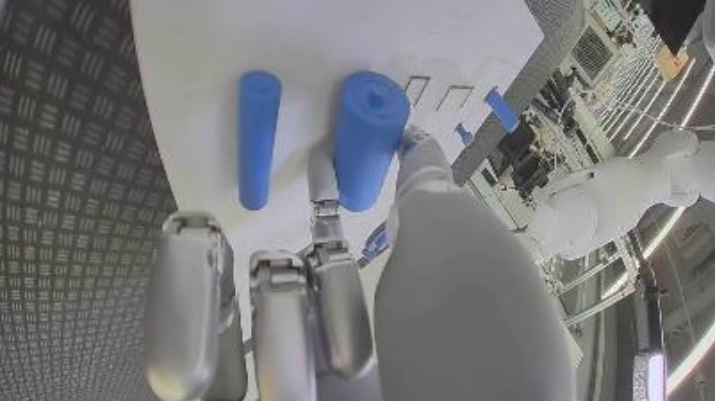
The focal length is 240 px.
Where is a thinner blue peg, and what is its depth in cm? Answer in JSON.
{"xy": [257, 138], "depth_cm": 7.6}
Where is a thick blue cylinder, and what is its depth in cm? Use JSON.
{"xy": [366, 138], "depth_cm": 10.3}
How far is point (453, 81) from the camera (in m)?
0.14
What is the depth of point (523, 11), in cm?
16.4
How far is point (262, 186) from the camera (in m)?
0.09
